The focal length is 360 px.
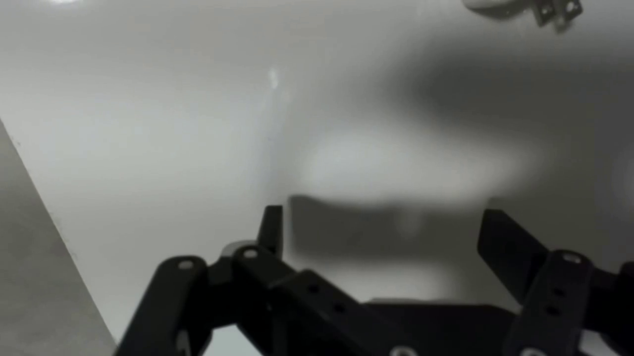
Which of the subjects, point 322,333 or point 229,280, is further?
point 229,280

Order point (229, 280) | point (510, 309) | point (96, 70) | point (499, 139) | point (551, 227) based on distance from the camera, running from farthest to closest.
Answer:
point (510, 309) > point (551, 227) > point (499, 139) > point (96, 70) > point (229, 280)

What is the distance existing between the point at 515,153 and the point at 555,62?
0.139 ft

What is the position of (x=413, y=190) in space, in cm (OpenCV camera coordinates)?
(4.7, 0.5, 17.9)

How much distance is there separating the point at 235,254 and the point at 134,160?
81 mm

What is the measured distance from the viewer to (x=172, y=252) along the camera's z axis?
0.182m

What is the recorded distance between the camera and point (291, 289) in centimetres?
9.0

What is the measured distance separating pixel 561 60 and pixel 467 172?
62 millimetres

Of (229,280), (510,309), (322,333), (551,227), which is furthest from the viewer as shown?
(510,309)

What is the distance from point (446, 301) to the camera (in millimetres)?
208

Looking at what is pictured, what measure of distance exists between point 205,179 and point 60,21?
0.082m

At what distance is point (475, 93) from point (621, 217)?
4.40 inches

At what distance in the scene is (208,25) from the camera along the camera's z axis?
0.473 ft

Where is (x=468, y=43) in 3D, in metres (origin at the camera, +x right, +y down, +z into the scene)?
(0.063, -0.057, 0.153)

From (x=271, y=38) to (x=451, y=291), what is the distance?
0.539 ft

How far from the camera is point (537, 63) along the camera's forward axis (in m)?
0.158

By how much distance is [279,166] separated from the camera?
16.8 centimetres

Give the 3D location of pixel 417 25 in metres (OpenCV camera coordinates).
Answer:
(0.041, -0.063, 0.149)

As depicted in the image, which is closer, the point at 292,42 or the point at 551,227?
the point at 292,42

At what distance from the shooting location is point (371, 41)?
150 millimetres

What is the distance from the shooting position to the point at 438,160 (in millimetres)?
173

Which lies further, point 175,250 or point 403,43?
point 175,250

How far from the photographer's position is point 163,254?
0.182 m
